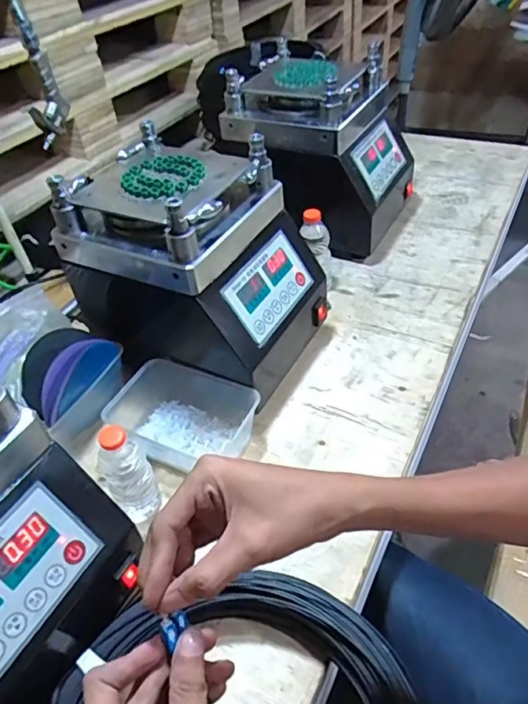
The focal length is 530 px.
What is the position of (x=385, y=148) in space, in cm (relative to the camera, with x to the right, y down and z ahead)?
(21.3, -35.7, 93.7)

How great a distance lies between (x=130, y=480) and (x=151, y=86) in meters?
1.234

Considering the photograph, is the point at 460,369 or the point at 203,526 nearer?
the point at 203,526

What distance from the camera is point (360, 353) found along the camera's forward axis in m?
0.799

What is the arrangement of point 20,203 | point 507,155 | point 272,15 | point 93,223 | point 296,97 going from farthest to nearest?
point 272,15
point 507,155
point 20,203
point 296,97
point 93,223

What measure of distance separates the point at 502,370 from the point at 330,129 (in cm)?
131.8

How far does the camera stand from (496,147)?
1.233m

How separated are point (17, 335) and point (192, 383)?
0.236 m

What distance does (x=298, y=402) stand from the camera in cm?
73.8

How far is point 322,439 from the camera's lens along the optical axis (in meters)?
0.691

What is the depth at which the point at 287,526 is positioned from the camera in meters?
0.325

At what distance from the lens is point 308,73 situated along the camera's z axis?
2.929 ft

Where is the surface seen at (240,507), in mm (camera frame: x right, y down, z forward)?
(-15, 96, 329)

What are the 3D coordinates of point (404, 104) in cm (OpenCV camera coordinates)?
(59.2, -104.7, 225.2)

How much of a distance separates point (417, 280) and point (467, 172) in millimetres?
413

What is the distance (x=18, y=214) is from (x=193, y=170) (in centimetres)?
59.0

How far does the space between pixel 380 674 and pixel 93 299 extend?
1.866 feet

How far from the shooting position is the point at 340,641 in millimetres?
469

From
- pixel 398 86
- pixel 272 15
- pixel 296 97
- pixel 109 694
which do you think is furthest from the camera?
pixel 398 86

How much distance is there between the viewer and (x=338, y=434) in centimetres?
69.4

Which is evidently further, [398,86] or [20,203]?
[398,86]

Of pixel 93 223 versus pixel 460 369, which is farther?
pixel 460 369

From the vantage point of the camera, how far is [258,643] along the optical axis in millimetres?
519
